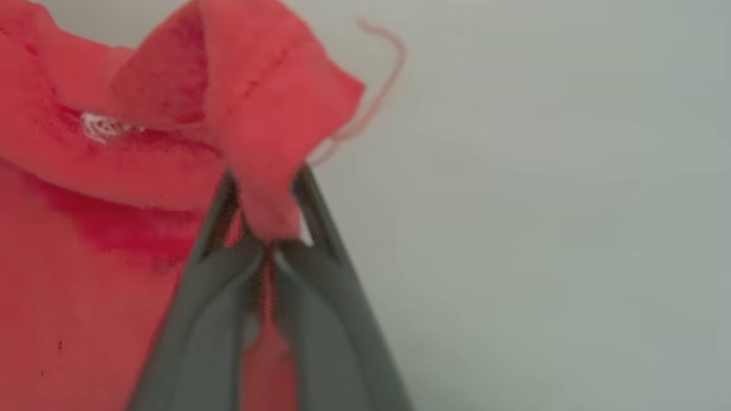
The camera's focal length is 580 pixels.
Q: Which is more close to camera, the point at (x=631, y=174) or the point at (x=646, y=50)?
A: point at (x=646, y=50)
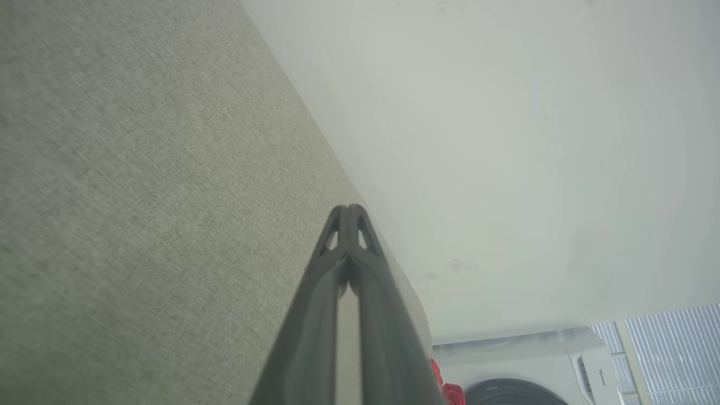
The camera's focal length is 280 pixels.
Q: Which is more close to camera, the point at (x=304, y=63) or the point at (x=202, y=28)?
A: point at (x=202, y=28)
